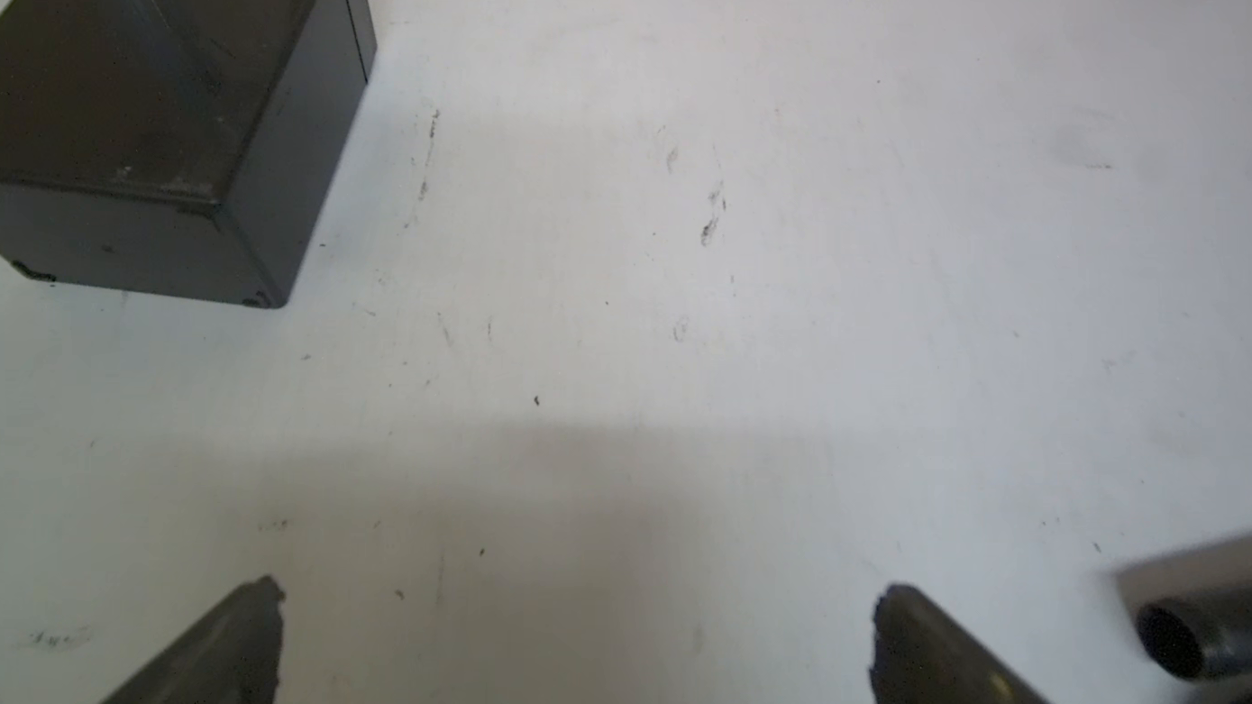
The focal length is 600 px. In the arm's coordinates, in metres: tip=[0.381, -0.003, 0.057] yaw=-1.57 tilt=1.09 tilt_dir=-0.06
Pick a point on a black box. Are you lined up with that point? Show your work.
Black box: pixel (138, 92)
Going straight down, the gripper lands at: (555, 648)
Gap right in the image ≈ -0.105 m
Gap up in the image ≈ 0.101 m
Image right, in the arm's axes = (cos(yaw), sin(yaw)) = (cos(-1.57), sin(-1.57)) = (0.001, -1.000)
Image up, in the arm's axes = (-sin(yaw), cos(yaw)) = (1.000, 0.001)
Move = gap right × image right + gap up × image up = -0.105 × (0.001, -1.000) + 0.101 × (1.000, 0.001) = (0.101, 0.105) m
Goal = tip + move = (0.381, -0.003) + (0.101, 0.105) = (0.482, 0.102) m
Distance to move = √(0.101² + 0.105²) = 0.146 m
Lined up (within 0.02 m)? 0.146 ≥ 0.02, so no
